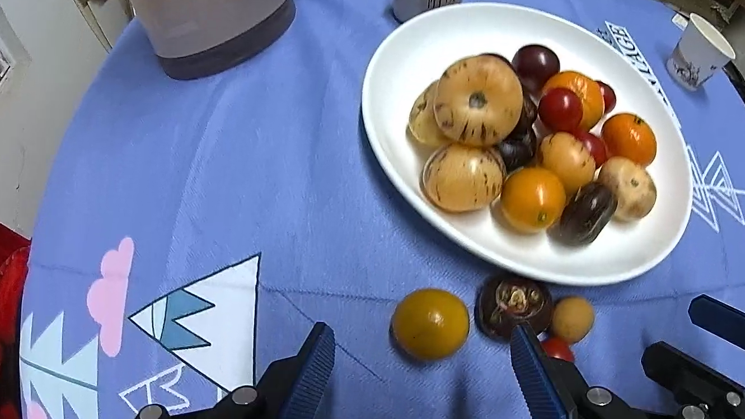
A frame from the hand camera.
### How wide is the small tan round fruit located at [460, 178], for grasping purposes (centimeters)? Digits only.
4.3

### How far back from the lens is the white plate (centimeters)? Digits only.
24.4

